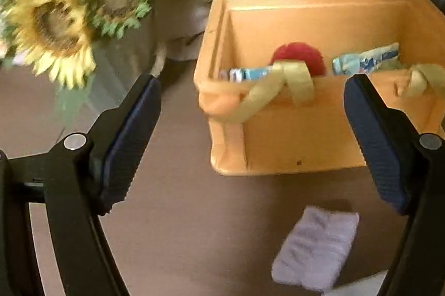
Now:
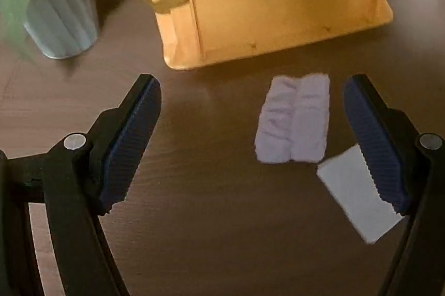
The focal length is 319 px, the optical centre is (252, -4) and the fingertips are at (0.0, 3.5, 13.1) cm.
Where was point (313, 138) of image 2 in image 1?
[325, 274]
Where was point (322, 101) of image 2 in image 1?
[344, 245]
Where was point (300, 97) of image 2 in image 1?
[325, 238]
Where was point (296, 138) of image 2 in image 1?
[310, 271]
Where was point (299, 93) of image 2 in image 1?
[325, 233]
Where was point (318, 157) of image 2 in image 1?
[326, 287]
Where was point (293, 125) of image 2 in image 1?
[310, 261]
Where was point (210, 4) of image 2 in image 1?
[261, 125]
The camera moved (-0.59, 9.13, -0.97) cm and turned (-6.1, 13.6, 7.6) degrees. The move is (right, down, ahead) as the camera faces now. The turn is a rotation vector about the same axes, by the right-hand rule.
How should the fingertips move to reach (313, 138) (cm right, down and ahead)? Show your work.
Same point in image 1: (325, 274)
Lens distortion: too large to triangulate
Estimated depth ≈ 22.3 cm
Right of the camera ≈ 4.6 cm
Down from the camera ≈ 10.8 cm
From the fingertips = (right, down, depth) − fingertips = (4.6, 10.8, 22.3) − (0.0, 3.5, 13.1) = (4.6, 7.3, 9.2) cm
Between the fingers? no
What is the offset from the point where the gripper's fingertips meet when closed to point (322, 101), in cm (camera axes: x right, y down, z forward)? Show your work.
Same point in image 1: (344, 245)
Lens distortion: too large to triangulate
Estimated depth ≈ 24.5 cm
Right of the camera ≈ 5.6 cm
Down from the camera ≈ 8.5 cm
From the fingertips = (right, down, depth) − fingertips = (5.6, 8.5, 24.5) − (0.0, 3.5, 13.1) = (5.6, 5.0, 11.4) cm
Between the fingers? no
